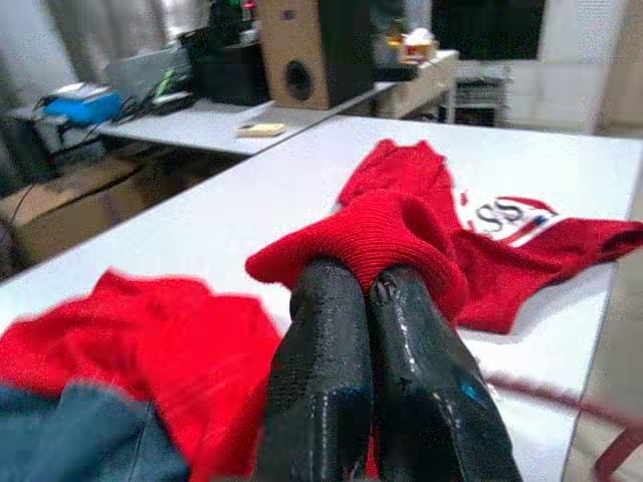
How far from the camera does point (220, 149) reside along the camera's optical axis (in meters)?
0.968

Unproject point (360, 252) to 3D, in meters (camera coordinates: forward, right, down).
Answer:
(0.082, 0.007, 0.003)

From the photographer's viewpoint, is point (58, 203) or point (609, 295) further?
point (58, 203)

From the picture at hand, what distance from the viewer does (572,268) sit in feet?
1.436

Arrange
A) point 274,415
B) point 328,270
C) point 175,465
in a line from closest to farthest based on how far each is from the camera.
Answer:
point 274,415 → point 328,270 → point 175,465

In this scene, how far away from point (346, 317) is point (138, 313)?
1.168 feet

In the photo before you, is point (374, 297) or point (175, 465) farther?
point (175, 465)

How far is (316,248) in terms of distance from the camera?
0.296 ft

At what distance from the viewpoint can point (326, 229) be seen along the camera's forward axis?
0.092 meters

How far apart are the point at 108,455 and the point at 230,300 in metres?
0.159

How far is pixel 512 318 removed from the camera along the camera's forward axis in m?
0.390

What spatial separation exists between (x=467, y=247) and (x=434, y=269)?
39.6 cm

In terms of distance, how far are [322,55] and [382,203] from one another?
42.52 inches

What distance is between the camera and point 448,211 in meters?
0.503

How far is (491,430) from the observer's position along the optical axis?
5.8 centimetres

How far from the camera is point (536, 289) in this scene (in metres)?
0.442

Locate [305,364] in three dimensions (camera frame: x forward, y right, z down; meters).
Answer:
(0.060, -0.003, 0.018)

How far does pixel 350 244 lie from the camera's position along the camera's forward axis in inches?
3.32

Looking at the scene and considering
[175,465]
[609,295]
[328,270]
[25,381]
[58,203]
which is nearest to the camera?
[328,270]

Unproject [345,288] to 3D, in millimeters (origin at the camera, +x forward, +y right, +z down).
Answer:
(73, 4, 9)

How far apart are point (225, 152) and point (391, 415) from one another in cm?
95.5

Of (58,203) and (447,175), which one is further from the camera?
(58,203)

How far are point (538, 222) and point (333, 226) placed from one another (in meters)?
0.451
